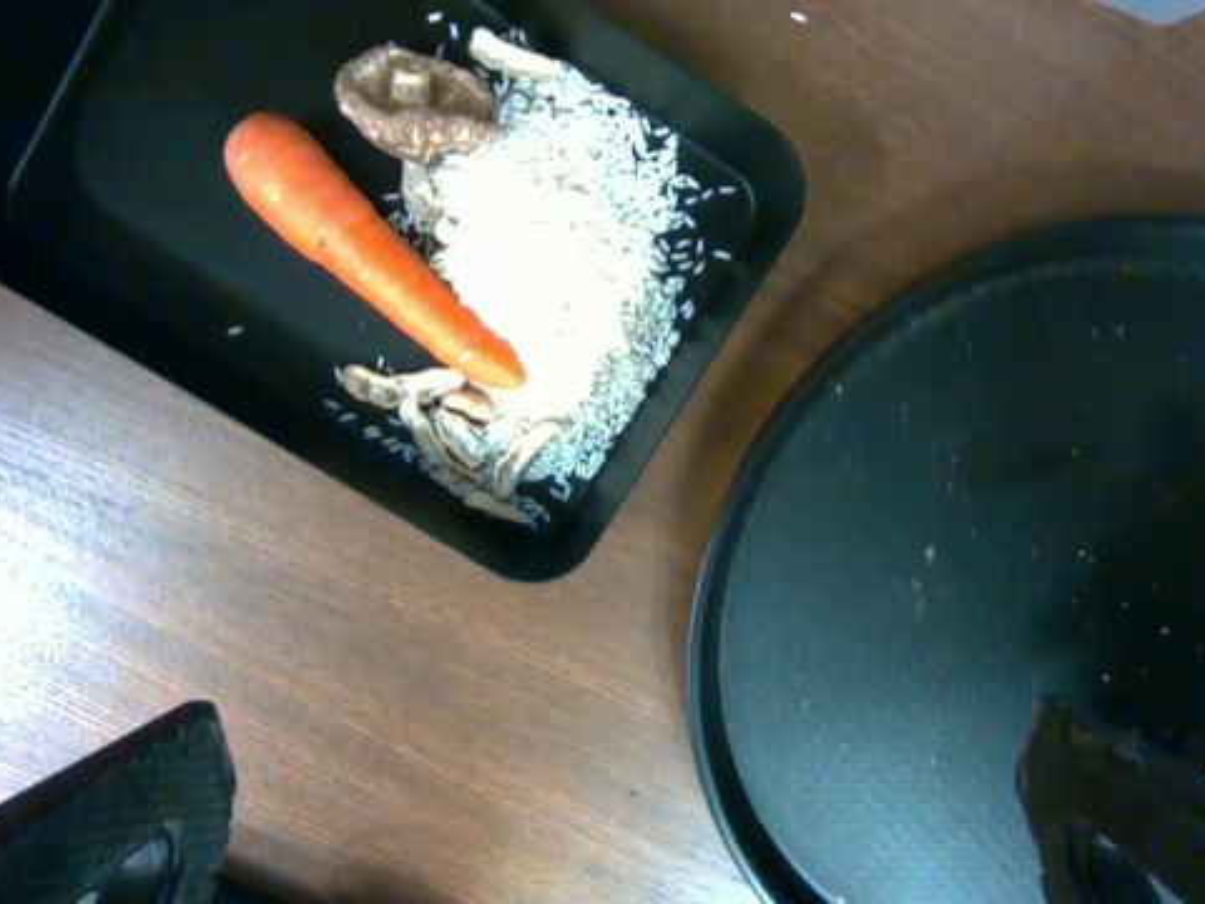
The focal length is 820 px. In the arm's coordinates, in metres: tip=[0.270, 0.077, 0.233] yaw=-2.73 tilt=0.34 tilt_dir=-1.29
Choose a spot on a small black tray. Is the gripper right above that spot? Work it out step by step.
Small black tray: pixel (91, 91)
Going straight down, the gripper lands at: (602, 468)
Offset right in the image ≈ -0.194 m
Offset up in the image ≈ 0.141 m
Image right, in the arm's axes = (cos(yaw), sin(yaw)) = (cos(-2.73), sin(-2.73)) = (-0.916, -0.400)
Image up, in the arm's axes = (-sin(yaw), cos(yaw)) = (0.400, -0.916)
Move = offset right * image right + offset up * image up = -0.194 * (-0.916, -0.400) + 0.141 * (0.400, -0.916) = (0.234, -0.052) m
Target = tip + move = (0.270, 0.077) + (0.234, -0.052) = (0.504, 0.025) m
Length of the move = sqrt(0.234^2 + (-0.052)^2) = 0.240 m
Lined up (within 0.02 m)? 0.240 >= 0.02, so no
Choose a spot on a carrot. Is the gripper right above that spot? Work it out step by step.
Carrot: pixel (292, 184)
Going straight down, the gripper lands at: (602, 468)
Offset right in the image ≈ -0.110 m
Offset up in the image ≈ 0.104 m
Image right, in the arm's axes = (cos(yaw), sin(yaw)) = (cos(-2.73), sin(-2.73)) = (-0.916, -0.400)
Image up, in the arm's axes = (-sin(yaw), cos(yaw)) = (0.400, -0.916)
Move = offset right * image right + offset up * image up = -0.110 * (-0.916, -0.400) + 0.104 * (0.400, -0.916) = (0.142, -0.051) m
Target = tip + move = (0.270, 0.077) + (0.142, -0.051) = (0.412, 0.026) m
Length of the move = sqrt(0.142^2 + (-0.051)^2) = 0.151 m
Lined up (within 0.02 m)? 0.151 >= 0.02, so no
